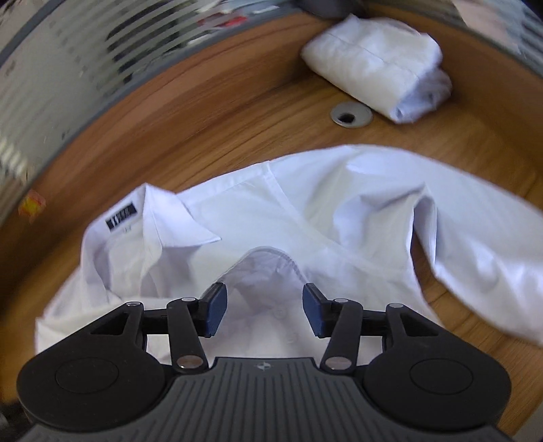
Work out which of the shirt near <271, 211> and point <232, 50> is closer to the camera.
shirt near <271, 211>
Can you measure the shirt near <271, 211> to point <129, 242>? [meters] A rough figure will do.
0.19
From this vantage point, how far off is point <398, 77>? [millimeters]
213
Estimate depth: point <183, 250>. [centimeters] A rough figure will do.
22
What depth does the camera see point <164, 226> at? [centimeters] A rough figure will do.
23
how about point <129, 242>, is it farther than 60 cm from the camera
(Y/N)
N.
